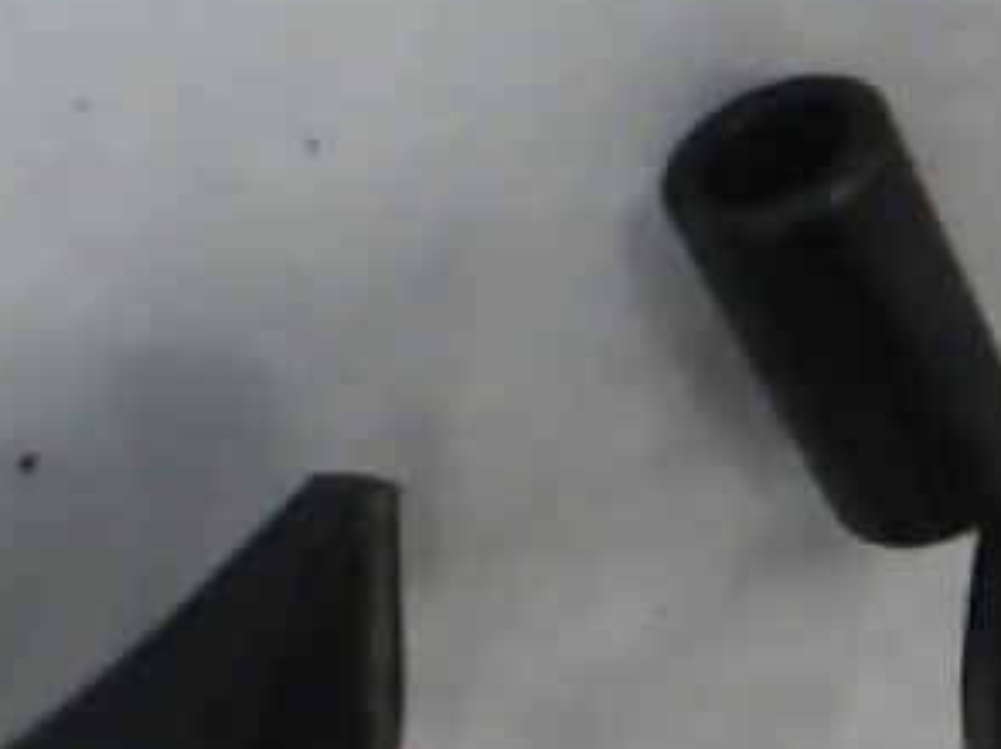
the black sleeve width across = 1.8 cm
the black sleeve z-depth = 11.8 cm
